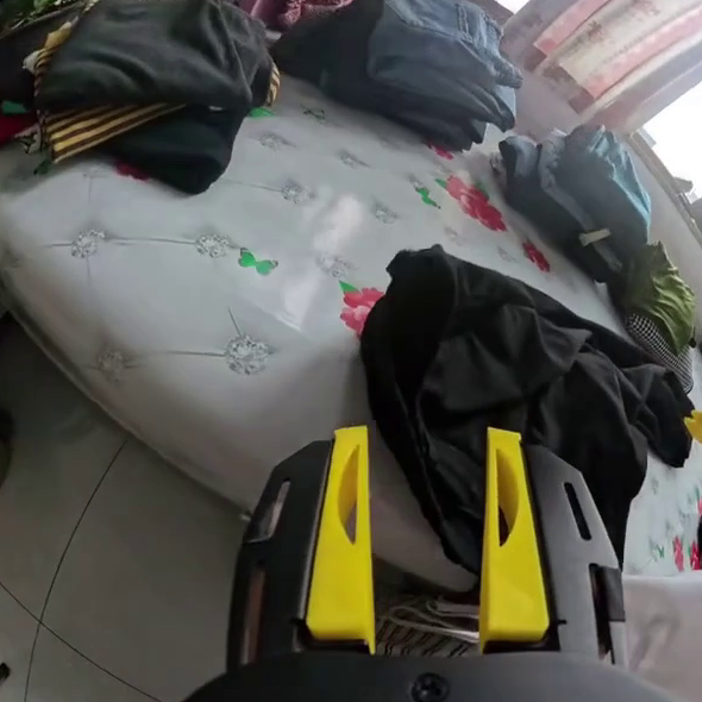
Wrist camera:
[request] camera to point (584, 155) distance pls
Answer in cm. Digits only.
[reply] 61.4
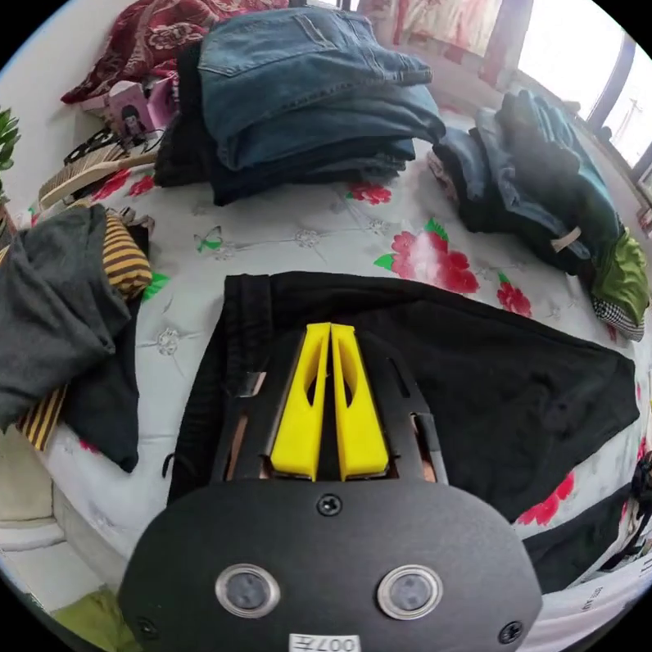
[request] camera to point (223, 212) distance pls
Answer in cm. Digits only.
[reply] 37.4
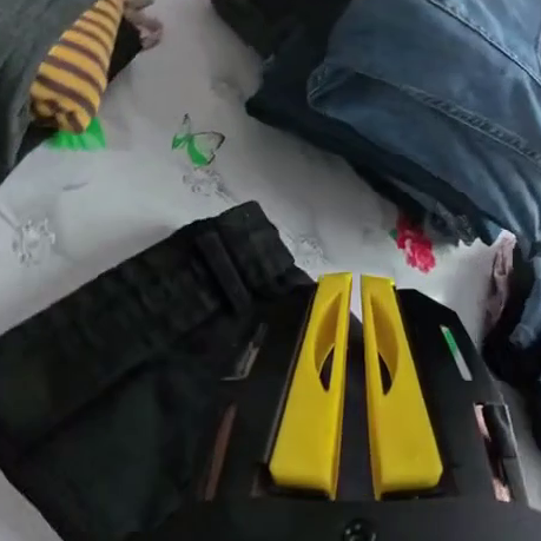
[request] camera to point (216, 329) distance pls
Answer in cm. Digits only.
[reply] 23.7
